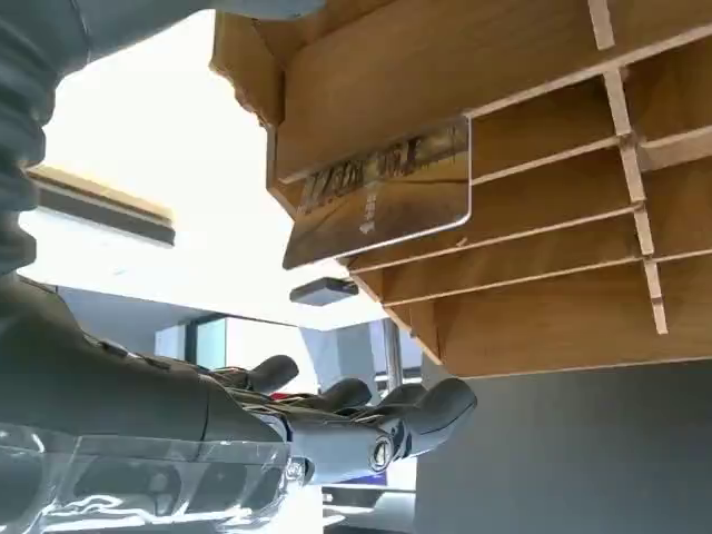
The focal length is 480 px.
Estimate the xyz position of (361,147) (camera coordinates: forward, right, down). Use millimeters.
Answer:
(146, 1, -36)

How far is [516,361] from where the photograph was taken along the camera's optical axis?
22.4 centimetres

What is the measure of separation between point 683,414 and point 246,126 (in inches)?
11.09

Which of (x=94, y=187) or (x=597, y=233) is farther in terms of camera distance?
(x=94, y=187)

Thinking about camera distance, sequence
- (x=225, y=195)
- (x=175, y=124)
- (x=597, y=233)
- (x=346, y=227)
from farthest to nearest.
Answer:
1. (x=225, y=195)
2. (x=175, y=124)
3. (x=597, y=233)
4. (x=346, y=227)

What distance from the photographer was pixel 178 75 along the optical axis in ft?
0.728

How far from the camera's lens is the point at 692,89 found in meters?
0.129

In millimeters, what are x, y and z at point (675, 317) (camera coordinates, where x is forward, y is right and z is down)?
(200, 135, 21)

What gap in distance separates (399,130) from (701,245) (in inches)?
4.22

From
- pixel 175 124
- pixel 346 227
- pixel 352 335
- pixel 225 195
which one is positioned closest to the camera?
pixel 346 227

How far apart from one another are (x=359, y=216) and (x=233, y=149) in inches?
6.98

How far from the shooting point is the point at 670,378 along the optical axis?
0.865 feet

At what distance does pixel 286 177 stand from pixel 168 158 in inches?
6.33

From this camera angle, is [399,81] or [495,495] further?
[495,495]

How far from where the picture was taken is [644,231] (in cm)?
15.6

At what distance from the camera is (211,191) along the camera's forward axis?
331 millimetres

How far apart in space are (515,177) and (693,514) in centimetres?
20.2

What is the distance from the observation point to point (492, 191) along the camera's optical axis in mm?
174

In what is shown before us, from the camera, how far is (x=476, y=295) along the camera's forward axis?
0.244 m

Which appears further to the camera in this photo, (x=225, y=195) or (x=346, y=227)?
(x=225, y=195)

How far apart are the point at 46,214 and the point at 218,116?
0.140m

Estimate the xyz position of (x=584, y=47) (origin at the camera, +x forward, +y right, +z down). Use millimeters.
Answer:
(119, 57, -55)

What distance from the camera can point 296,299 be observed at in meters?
0.575
